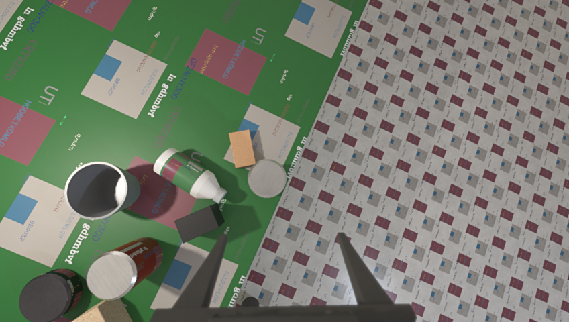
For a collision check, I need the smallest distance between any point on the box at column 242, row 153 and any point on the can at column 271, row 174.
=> 0.6 centimeters
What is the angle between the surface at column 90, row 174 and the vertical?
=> 10 degrees
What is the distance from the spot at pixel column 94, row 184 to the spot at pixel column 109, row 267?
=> 17.6 centimeters
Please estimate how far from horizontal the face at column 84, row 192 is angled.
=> 79 degrees
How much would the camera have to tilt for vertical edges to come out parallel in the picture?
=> 81 degrees
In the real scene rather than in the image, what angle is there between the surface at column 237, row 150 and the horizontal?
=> 0 degrees
